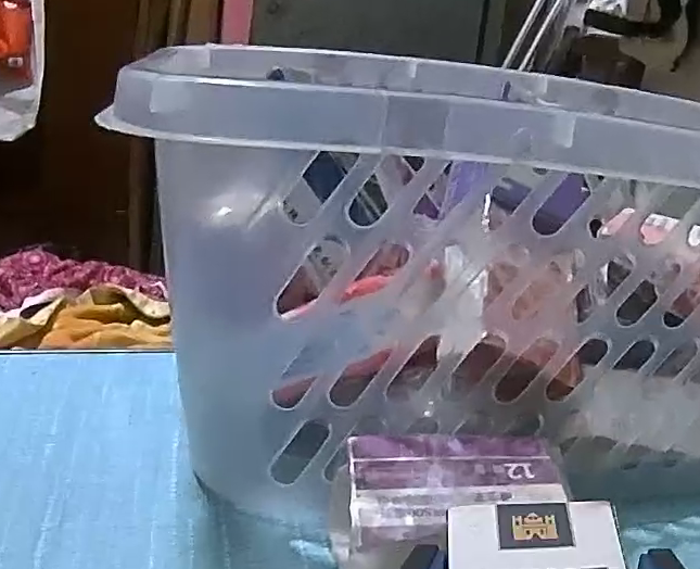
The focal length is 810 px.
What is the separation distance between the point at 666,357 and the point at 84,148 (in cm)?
219.2

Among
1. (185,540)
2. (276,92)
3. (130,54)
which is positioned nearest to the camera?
(276,92)

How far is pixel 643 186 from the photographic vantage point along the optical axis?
0.21 m

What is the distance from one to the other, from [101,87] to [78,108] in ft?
0.28

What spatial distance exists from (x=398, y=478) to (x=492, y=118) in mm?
96

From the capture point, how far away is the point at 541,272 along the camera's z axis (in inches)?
8.58

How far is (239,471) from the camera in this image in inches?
9.43

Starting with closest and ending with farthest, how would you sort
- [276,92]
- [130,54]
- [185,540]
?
[276,92]
[185,540]
[130,54]

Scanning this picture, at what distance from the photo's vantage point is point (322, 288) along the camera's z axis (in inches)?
8.36

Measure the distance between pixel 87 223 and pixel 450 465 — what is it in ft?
7.28

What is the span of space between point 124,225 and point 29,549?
2.16 m

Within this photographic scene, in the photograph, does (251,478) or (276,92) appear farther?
(251,478)

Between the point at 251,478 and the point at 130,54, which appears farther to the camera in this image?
the point at 130,54

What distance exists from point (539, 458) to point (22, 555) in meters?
0.15

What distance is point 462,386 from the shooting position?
0.23 meters

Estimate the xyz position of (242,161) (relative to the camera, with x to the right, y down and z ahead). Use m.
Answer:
(-0.027, -0.030, 0.195)

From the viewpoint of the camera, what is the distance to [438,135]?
0.19 meters

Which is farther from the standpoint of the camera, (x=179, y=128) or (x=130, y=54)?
(x=130, y=54)

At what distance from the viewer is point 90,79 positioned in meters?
2.16

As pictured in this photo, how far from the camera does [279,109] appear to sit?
183 millimetres

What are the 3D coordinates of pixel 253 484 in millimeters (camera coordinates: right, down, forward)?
(-31, 59, 240)

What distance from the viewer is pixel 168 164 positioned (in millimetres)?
208

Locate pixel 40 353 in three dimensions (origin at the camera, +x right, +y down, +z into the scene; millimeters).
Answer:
(-140, 27, 342)
